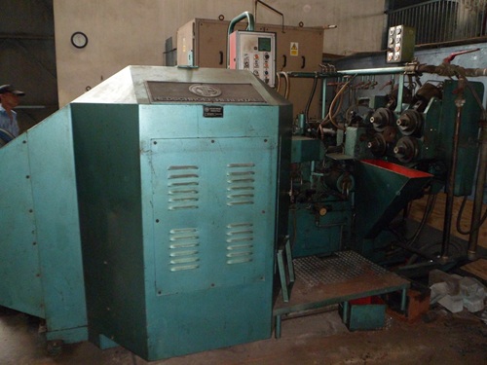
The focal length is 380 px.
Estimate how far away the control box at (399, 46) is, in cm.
294.1
